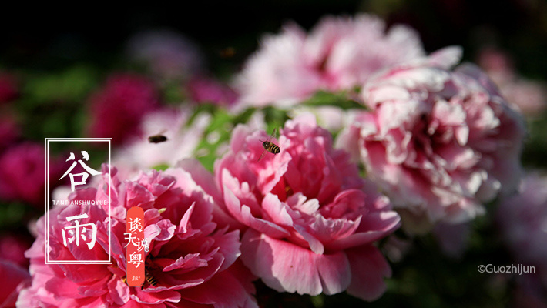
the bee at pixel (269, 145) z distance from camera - 19.6 inches
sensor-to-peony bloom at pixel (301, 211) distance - 19.2 inches
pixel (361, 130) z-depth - 23.3 inches
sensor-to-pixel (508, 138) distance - 24.7 inches
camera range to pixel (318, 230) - 18.6 inches
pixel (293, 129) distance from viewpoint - 20.3 inches
